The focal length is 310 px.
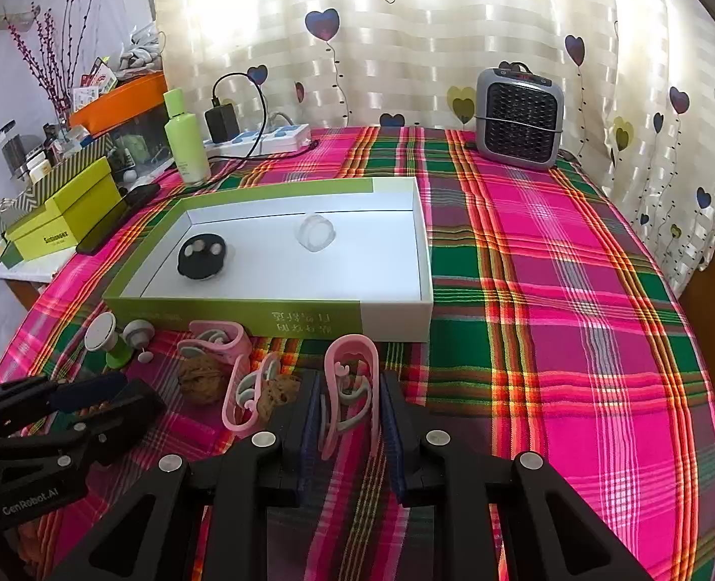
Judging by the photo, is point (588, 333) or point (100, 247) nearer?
point (588, 333)

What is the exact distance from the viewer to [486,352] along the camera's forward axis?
168mm

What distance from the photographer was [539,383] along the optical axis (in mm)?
148

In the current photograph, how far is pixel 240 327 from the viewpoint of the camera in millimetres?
174

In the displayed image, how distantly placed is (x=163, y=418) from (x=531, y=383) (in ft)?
0.72

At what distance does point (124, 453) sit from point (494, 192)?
397 mm

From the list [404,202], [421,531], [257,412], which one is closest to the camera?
[421,531]

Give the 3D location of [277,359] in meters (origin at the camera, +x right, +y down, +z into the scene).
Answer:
(-0.044, 0.038, 0.165)

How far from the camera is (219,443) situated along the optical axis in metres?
0.14

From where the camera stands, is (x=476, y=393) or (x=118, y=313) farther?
(x=118, y=313)

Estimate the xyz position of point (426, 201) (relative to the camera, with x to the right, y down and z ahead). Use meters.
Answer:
(0.068, -0.087, 0.291)

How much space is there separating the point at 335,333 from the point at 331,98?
505 millimetres

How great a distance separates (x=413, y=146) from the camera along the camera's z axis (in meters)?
0.42

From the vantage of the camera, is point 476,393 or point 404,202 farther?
point 404,202

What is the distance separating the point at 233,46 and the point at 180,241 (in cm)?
47.6

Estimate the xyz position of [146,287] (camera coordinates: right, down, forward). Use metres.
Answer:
(-0.192, -0.005, 0.236)

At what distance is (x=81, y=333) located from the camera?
0.672ft

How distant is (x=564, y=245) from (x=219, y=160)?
1.680 ft

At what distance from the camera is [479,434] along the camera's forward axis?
0.440ft

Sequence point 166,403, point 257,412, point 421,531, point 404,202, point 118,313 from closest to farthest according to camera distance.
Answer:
point 421,531, point 257,412, point 166,403, point 118,313, point 404,202

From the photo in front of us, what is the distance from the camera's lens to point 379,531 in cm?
10.6

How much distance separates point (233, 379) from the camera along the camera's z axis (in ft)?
0.49

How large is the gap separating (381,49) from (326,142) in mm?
207
